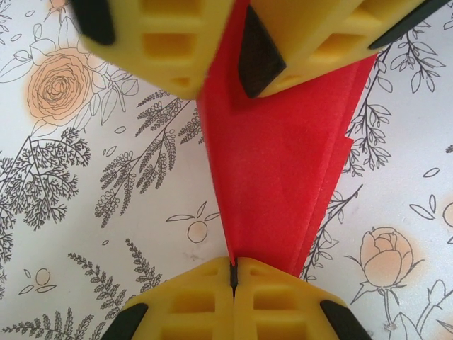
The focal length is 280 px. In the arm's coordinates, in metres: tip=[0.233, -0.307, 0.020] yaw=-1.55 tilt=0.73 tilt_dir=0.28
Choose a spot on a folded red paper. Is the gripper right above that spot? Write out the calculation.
Folded red paper: at (283, 163)
Going straight down, the gripper lands at: (238, 269)
Error right in the image ≈ 0.018 m
Error up in the image ≈ 0.038 m
Image right, in the arm's axes = (cos(yaw), sin(yaw)) = (cos(-1.55), sin(-1.55)) = (0.021, -1.000)
Image up, in the arm's axes = (-sin(yaw), cos(yaw)) = (1.000, 0.021)
Move = error right · image right + error up · image up = 0.018 · (0.021, -1.000) + 0.038 · (1.000, 0.021) = (0.038, -0.017) m
New position = tip + move = (0.233, -0.307) + (0.038, -0.017) = (0.271, -0.324) m
Length of the move = √(0.038² + (-0.017)²) = 0.042 m
Lined up (within 0.02 m)? 0.042 ≥ 0.02, so no
